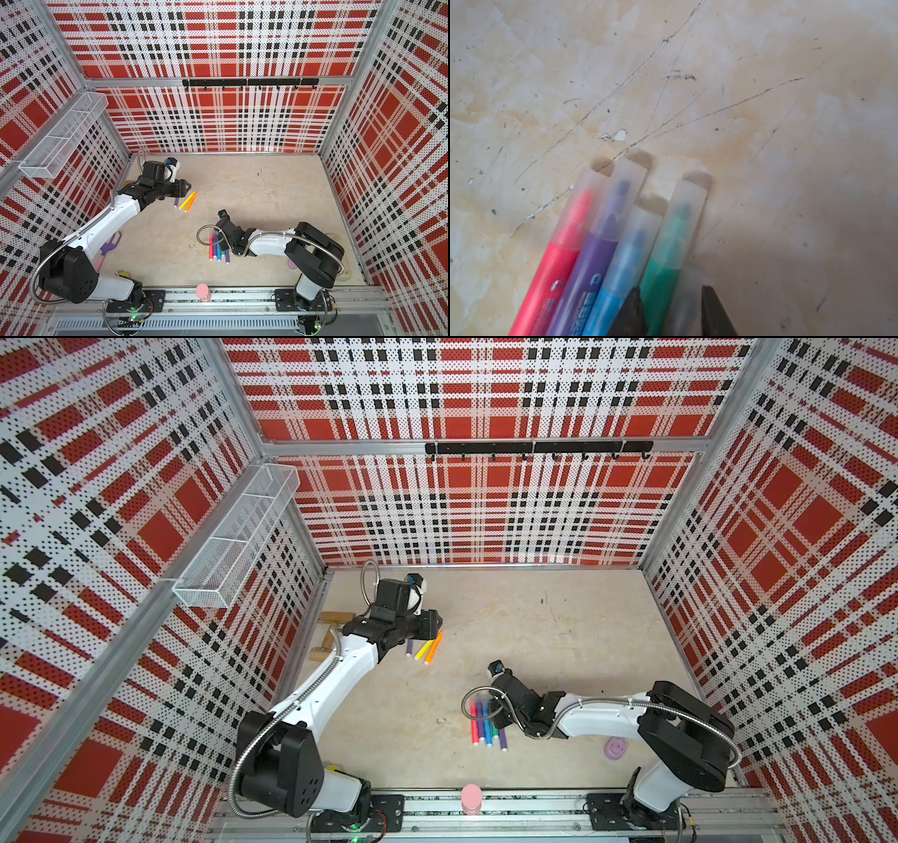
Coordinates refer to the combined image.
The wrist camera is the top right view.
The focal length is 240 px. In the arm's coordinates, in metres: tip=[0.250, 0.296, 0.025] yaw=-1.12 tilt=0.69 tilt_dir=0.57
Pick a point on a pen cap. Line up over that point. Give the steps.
Pen cap: pixel (685, 311)
Where the gripper would land: (676, 296)
Error right in the image ≈ 0.004 m
Error up in the image ≈ -0.005 m
Image right, in the arm's axes = (cos(yaw), sin(yaw)) = (cos(-1.12), sin(-1.12)) = (0.436, -0.900)
Image up, in the arm's axes = (-sin(yaw), cos(yaw)) = (0.900, 0.436)
Move = error right × image right + error up × image up = 0.004 × (0.436, -0.900) + (-0.005) × (0.900, 0.436) = (-0.003, -0.006) m
New position = tip + move = (0.250, 0.296) + (-0.003, -0.006) = (0.247, 0.290) m
Distance to move = √((-0.003)² + (-0.006)²) = 0.007 m
Lined up before moving (within 0.02 m)? 0.007 < 0.02, so yes
